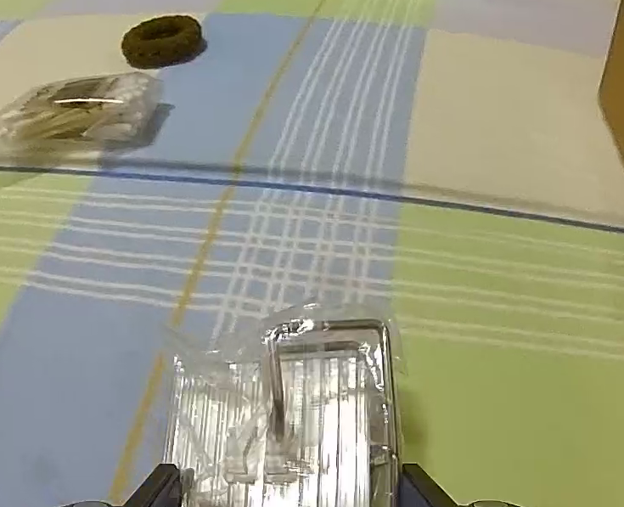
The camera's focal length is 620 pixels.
(1) For my depth test, please say which of the surface at [362, 382] and the surface at [216, 103] is the farther object.
Options: the surface at [362, 382] | the surface at [216, 103]
Solution: the surface at [216, 103]
(2) Range to the surface at [178, 155]?
Options: 295mm | 148mm
Solution: 295mm
(3) How far does the camera sit from the surface at [564, 399]?
Options: 322mm | 126mm | 201mm
Solution: 201mm
(4) If you measured from the camera, would the surface at [95, 444] or the surface at [305, 321] be closer?
Options: the surface at [95, 444] | the surface at [305, 321]
Solution: the surface at [305, 321]
